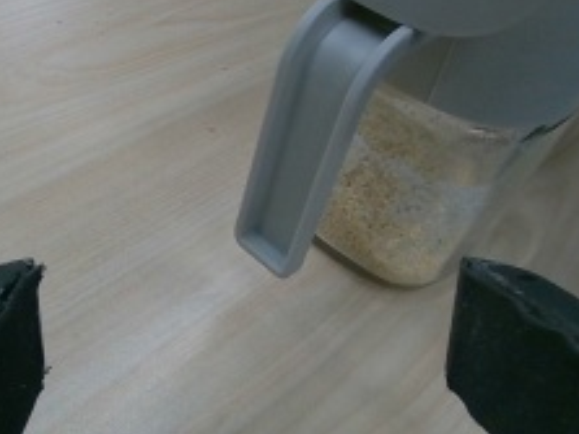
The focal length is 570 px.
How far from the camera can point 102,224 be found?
0.628 ft

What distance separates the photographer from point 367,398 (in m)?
0.166

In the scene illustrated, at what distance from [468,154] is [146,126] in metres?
0.132

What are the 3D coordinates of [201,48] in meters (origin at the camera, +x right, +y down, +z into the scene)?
(-0.046, -0.086, 0.288)

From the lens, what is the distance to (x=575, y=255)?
0.229 meters

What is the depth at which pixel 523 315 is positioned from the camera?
0.280 feet

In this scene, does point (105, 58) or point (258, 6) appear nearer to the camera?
point (105, 58)

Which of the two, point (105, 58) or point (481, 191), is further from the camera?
point (105, 58)

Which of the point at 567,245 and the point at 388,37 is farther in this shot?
the point at 567,245

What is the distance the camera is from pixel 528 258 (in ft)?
0.732

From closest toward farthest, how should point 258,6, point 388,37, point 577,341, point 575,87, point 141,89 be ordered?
point 577,341, point 388,37, point 575,87, point 141,89, point 258,6

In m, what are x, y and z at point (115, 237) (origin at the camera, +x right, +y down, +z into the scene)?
(-0.060, 0.007, 0.189)

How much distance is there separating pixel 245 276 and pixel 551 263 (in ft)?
0.381

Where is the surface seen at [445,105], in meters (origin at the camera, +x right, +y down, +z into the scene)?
(0.037, -0.027, 0.147)

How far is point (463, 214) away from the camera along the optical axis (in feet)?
0.581

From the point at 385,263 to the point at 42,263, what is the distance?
112 mm

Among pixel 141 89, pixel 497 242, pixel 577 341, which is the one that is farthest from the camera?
pixel 141 89

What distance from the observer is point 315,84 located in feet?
0.444

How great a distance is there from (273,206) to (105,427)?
0.075 m

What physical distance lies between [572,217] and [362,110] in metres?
0.150

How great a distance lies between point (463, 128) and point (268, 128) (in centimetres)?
5.1

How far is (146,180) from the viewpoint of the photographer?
0.695 ft

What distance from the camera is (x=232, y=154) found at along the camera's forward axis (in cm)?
23.2
